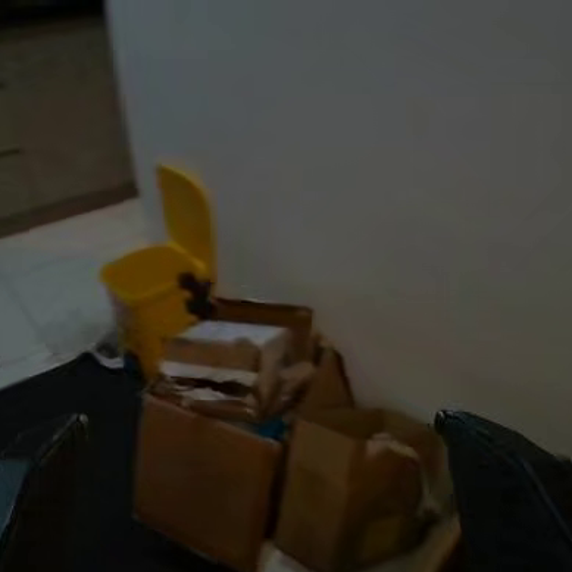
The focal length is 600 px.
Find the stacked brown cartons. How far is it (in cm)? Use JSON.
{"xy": [233, 440], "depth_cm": 83.4}
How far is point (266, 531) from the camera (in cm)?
87.1
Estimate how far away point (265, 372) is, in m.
0.871
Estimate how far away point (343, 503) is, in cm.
79.9
